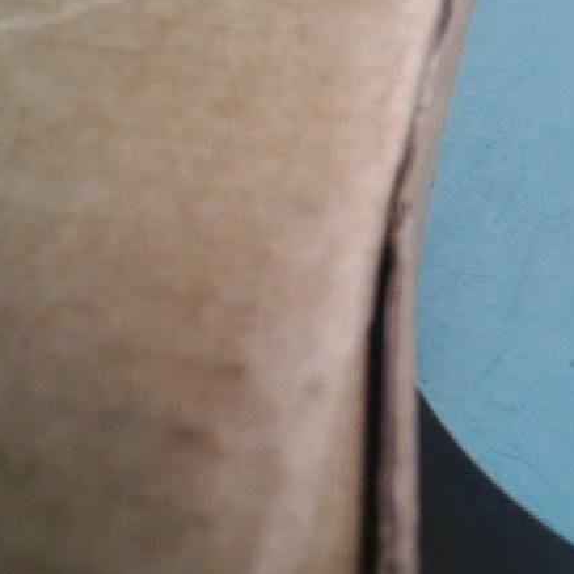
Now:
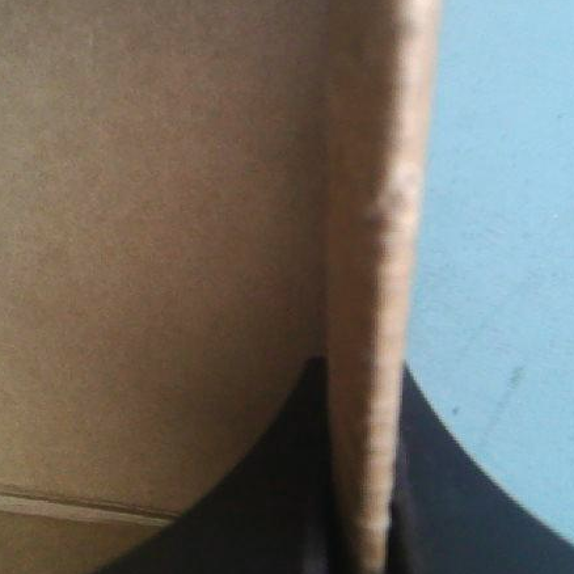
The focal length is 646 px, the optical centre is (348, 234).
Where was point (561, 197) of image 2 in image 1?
out of view
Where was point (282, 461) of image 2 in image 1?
on the gripper
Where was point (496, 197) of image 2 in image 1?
out of view
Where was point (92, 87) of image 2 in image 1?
out of view
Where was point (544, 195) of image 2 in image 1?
out of view
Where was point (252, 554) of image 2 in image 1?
on the gripper
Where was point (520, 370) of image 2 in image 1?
out of view
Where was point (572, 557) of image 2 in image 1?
on the gripper
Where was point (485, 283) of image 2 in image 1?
out of view
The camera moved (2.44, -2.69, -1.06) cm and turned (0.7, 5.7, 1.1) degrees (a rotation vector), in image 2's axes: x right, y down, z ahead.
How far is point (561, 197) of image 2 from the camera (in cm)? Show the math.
Same point in image 1: out of view, so can't triangulate
Estimated depth: about 35.9 cm
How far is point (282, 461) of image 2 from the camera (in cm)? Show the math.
Same point in image 1: it moves with the camera, so can't triangulate
Estimated depth: about 8.3 cm
